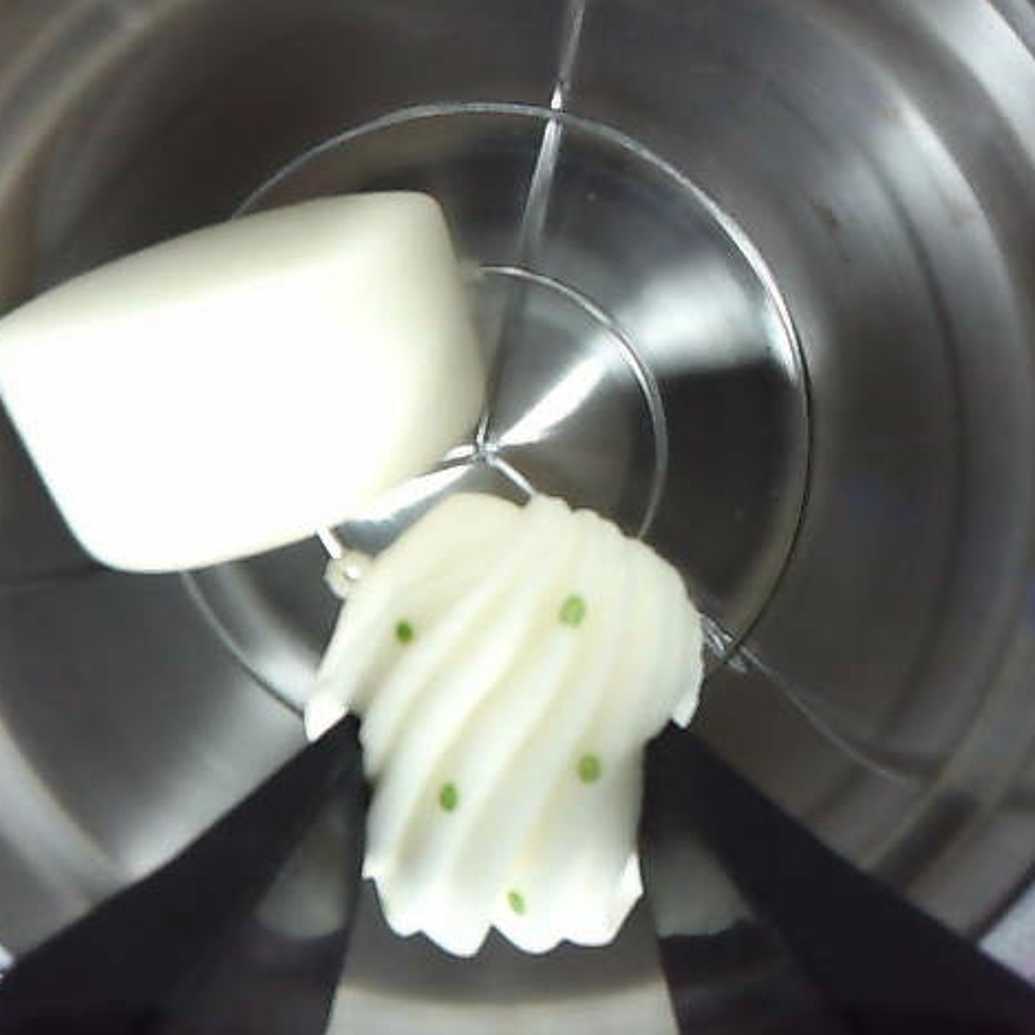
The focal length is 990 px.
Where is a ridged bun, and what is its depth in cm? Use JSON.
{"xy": [513, 729], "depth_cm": 10.2}
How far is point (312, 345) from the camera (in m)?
0.114
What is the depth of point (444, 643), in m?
0.106
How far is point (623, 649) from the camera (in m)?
0.107
